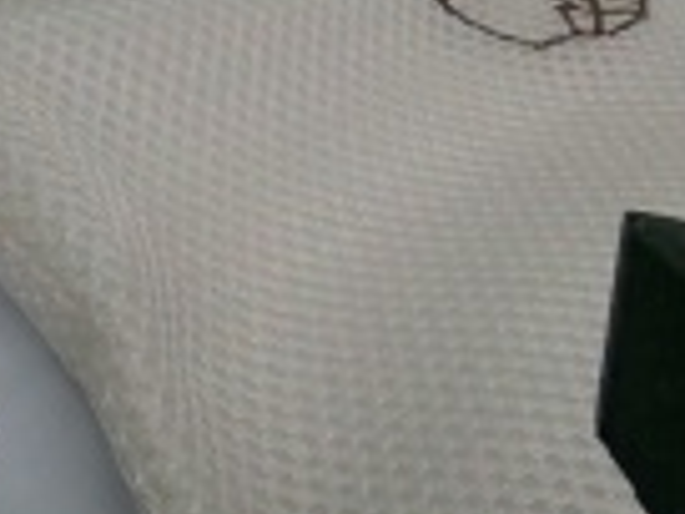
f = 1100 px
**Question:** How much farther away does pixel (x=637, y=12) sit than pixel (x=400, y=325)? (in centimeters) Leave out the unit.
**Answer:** 6.8

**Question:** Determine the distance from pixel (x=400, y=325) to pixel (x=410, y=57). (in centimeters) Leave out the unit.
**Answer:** 6.6

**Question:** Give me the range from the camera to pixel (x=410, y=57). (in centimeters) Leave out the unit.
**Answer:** 22.8

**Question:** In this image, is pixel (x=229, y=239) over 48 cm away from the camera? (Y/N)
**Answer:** N

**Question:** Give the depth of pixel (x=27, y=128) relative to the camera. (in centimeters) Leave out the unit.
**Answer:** 19.5

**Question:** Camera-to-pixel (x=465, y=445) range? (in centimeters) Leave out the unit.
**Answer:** 17.1

